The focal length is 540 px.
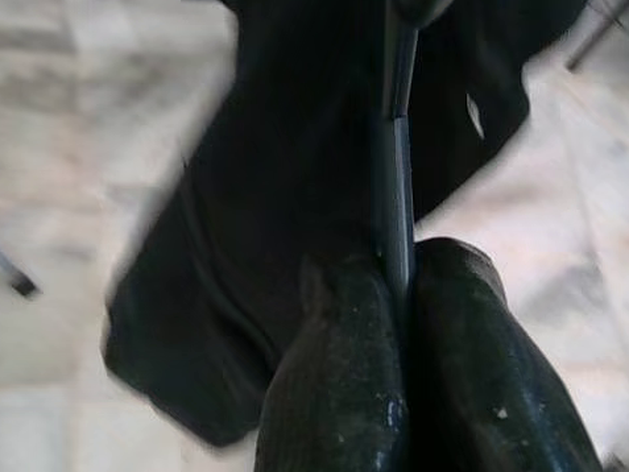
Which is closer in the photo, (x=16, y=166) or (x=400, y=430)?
(x=400, y=430)

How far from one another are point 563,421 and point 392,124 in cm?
5.3

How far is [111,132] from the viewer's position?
988 mm

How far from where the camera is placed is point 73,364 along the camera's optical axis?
831 millimetres

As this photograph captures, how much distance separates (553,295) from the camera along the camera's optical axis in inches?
36.08

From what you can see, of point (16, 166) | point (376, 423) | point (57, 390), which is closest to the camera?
point (376, 423)

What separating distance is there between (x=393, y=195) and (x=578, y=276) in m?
0.976

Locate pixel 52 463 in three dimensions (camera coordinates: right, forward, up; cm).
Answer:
(-36.1, 76.4, -31.5)

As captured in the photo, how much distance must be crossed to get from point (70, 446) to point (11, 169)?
18.74 inches

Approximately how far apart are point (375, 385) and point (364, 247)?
0.096ft

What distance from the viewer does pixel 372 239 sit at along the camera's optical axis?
0.084m

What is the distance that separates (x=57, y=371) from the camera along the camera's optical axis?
0.828 m

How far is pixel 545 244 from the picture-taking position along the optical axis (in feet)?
3.159

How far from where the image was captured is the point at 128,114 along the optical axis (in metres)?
1.009

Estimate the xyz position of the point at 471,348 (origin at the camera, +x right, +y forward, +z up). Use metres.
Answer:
(0.018, 0.060, -0.013)

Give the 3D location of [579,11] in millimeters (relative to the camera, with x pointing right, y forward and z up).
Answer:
(70, 134, 59)

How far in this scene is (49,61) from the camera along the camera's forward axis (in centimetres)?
105.9

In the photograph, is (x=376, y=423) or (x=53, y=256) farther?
(x=53, y=256)

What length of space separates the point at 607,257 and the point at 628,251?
49 mm

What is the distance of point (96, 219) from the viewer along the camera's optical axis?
913mm

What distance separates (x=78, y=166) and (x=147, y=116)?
153 millimetres

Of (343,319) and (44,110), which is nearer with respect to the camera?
(343,319)

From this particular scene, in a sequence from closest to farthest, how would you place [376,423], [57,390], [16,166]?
1. [376,423]
2. [57,390]
3. [16,166]
